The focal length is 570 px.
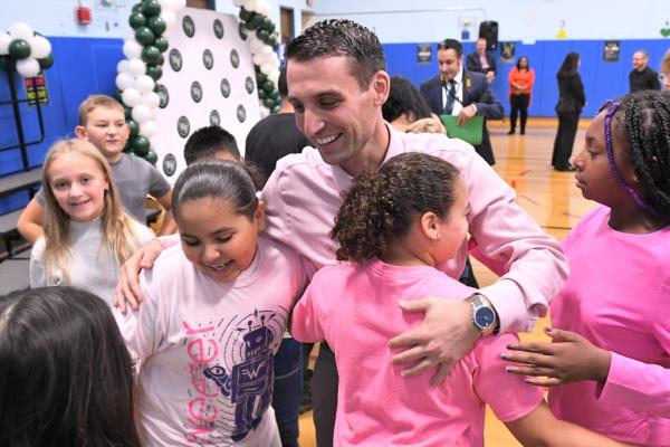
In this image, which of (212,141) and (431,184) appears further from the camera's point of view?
(212,141)

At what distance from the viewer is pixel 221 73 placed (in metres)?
7.80

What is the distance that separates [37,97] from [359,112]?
5.29 m

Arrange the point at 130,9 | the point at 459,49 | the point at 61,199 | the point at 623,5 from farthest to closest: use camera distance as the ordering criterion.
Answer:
the point at 623,5, the point at 130,9, the point at 459,49, the point at 61,199

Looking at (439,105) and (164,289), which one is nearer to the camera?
(164,289)

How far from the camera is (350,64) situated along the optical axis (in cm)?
138

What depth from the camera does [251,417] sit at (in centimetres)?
154

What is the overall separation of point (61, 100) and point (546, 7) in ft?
41.4

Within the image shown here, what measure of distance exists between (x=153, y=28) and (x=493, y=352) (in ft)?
19.6

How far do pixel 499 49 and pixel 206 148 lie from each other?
13453mm

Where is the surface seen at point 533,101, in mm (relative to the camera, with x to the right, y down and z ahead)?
(5212, -3215, 14961)

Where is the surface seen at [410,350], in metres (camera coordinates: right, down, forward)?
(0.15, 0.25, 1.11)

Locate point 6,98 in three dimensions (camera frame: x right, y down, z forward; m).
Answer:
(-3.14, -1.19, 5.44)

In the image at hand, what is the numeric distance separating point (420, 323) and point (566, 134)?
332 inches

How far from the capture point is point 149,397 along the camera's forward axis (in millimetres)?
1507

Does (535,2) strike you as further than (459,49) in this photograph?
Yes

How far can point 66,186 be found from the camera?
2.28 metres

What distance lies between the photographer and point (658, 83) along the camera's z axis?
9.40 metres

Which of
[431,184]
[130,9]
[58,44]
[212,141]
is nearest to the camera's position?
[431,184]

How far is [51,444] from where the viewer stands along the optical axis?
0.94m

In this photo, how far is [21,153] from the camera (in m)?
5.65

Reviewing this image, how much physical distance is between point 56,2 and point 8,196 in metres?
2.16

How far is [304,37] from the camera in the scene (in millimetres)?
1395
